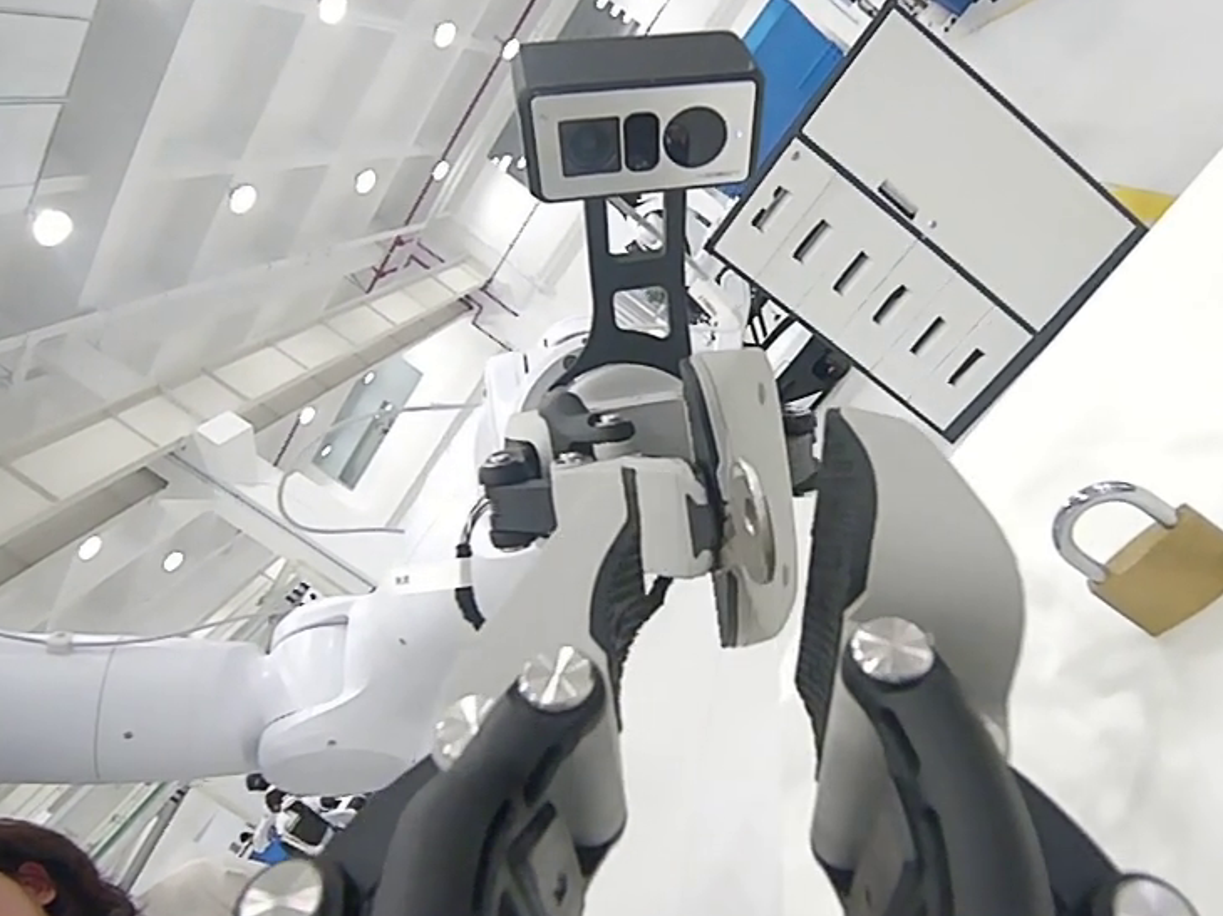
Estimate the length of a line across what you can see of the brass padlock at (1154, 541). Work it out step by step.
Actual size ≈ 4.3 cm
Opposite edges: (1108, 603), (1181, 505)
Size in the image = sqrt((1181 - 1108)^2 + (603 - 505)^2) = 122 px
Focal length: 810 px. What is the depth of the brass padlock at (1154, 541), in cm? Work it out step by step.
Depth = focal length * actual size / size in the image = 810 * 4.3 / 122 = 28.5 cm
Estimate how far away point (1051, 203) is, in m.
1.944
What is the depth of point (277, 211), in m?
4.973
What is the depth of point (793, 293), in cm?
208.0
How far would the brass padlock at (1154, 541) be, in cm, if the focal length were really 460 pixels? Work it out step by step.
Depth = focal length * actual size / size in the image = 460 * 4.3 / 122 = 16.2 cm
